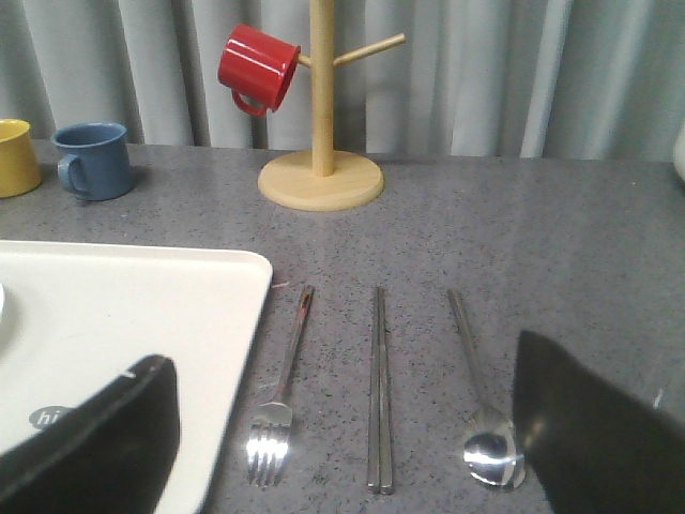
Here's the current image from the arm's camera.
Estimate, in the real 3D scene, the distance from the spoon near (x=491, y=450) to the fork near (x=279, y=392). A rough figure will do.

5 inches.

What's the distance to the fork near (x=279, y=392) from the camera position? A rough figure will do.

14 inches.

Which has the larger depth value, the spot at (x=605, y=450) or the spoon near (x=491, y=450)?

The spoon near (x=491, y=450).

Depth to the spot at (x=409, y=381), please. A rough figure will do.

14 inches.

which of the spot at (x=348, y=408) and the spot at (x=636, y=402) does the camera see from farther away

The spot at (x=348, y=408).

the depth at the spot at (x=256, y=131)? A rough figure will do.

29 inches.

